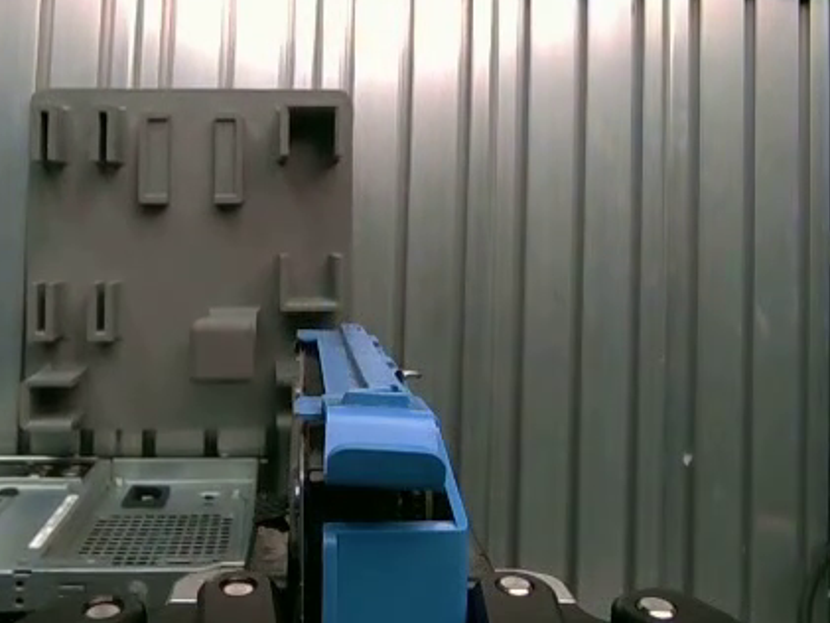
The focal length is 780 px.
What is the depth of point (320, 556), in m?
0.112
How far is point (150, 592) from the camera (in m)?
0.327
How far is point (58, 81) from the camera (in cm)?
50.7
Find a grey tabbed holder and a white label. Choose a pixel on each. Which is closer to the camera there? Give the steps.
Grey tabbed holder: at (190, 211), depth ≈ 50.0 cm
White label: at (68, 503), depth ≈ 40.4 cm
Comparison: 40.4 < 50.0
Closer to the camera: white label
